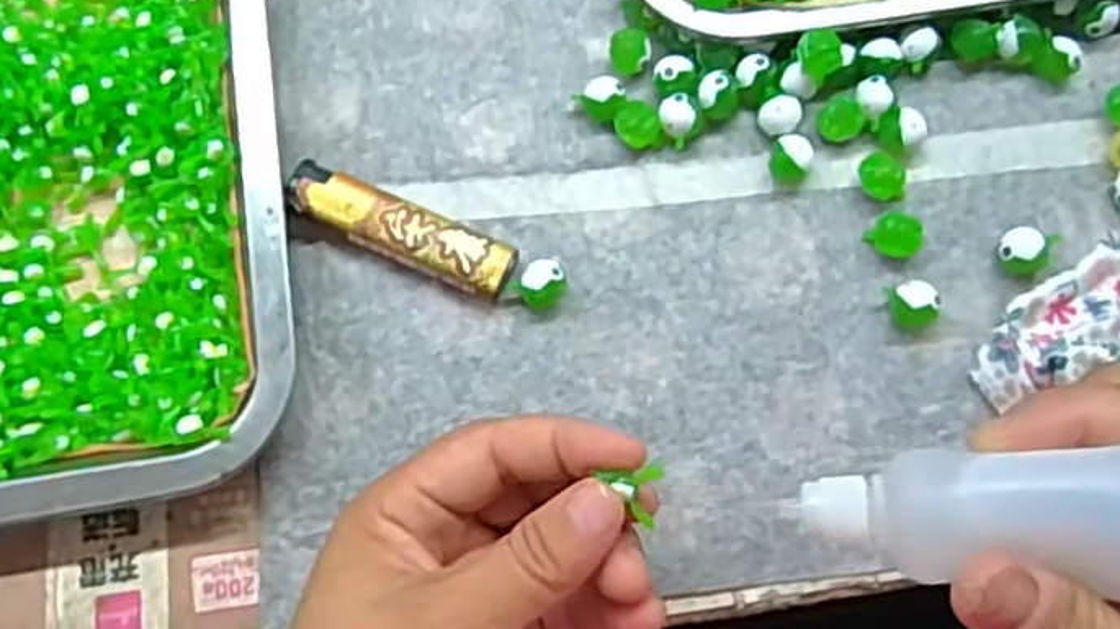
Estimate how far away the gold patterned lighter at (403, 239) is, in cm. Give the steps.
Endpoints: (287, 182), (510, 279)
Actual size ≈ 8.2 cm
Size in the image = sqrt((510 - 287)^2 + (279 - 182)^2) = 243 px
Focal length ≈ 990 px
Distance from the camera = focal length * actual size / size in the image = 990 * 8.2 / 243 = 33.4 cm
